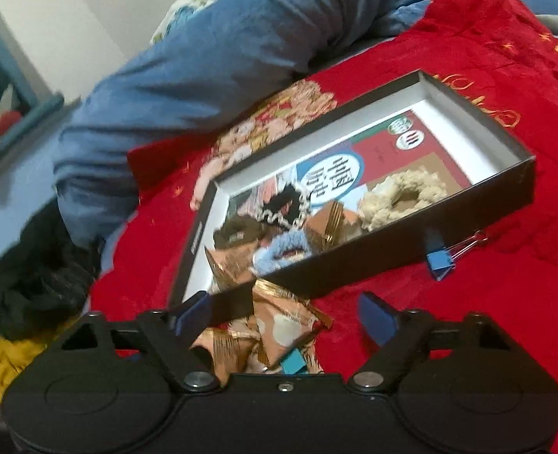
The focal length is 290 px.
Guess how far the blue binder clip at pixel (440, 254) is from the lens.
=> 17.5 cm
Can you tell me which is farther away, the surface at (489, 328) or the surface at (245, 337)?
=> The surface at (245, 337)
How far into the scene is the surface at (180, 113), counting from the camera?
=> 58.3 cm
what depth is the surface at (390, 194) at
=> 20.8 cm
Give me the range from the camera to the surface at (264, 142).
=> 48.0 cm
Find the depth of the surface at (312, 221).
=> 21.0 cm
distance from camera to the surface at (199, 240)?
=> 33.7 cm
